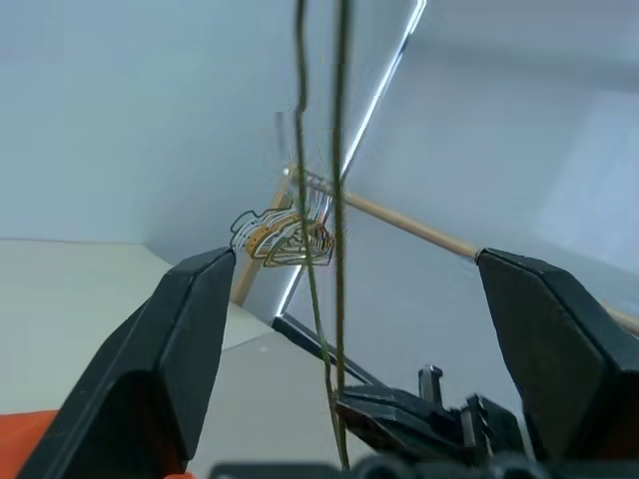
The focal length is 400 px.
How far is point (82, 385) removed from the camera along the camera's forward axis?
0.197 feet

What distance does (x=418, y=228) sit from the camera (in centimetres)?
81.3

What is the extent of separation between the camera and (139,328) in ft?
0.215

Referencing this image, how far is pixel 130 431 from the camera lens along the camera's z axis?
0.201ft

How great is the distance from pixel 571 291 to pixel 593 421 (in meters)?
0.023

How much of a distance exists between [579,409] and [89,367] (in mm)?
80

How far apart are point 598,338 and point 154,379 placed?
7.0 centimetres

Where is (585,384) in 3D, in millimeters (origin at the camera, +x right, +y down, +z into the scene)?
(43, 24, 64)

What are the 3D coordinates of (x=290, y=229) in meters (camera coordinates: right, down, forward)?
(-0.062, -0.023, 0.840)

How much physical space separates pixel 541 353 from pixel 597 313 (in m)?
0.013

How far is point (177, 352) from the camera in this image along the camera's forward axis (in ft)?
0.213

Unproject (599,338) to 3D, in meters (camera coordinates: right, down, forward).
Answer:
(0.045, 0.016, 0.063)

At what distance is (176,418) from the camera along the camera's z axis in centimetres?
6.5

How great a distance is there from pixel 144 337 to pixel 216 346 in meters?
0.027

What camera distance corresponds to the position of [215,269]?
0.089m

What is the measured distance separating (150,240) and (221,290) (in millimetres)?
882

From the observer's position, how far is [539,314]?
0.077 metres

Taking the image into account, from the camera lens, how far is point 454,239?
0.788 metres
